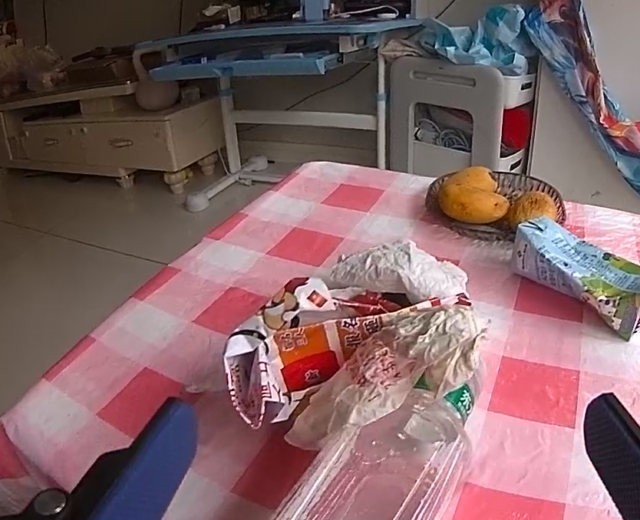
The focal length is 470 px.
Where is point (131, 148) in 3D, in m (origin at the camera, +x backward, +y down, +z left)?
(-1.672, -0.422, 0.729)

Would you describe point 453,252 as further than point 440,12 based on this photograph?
No

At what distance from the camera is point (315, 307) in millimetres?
212

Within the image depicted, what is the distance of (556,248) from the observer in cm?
33.9

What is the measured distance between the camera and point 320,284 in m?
0.214

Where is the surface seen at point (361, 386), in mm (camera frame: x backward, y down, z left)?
(-200, 55, -17)

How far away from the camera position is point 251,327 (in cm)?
21.7

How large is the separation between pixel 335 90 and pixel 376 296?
1420mm

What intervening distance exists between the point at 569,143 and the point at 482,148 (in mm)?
247

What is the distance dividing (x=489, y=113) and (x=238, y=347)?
110.3 centimetres

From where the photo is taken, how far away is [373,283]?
12.07 inches

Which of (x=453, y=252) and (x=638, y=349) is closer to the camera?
(x=638, y=349)

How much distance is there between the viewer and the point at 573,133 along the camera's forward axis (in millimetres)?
1104

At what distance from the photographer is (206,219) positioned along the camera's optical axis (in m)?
1.505

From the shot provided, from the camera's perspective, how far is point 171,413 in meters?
0.102

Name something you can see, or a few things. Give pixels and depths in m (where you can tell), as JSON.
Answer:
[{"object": "blue-green milk carton", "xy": [589, 278], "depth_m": 0.311}, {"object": "grey-white crumpled bag", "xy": [397, 271], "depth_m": 0.297}, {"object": "clear plastic bottle", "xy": [367, 508]}, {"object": "pink-and-white checked cloth", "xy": [543, 393], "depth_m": 0.266}]

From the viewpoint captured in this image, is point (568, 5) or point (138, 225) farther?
point (138, 225)
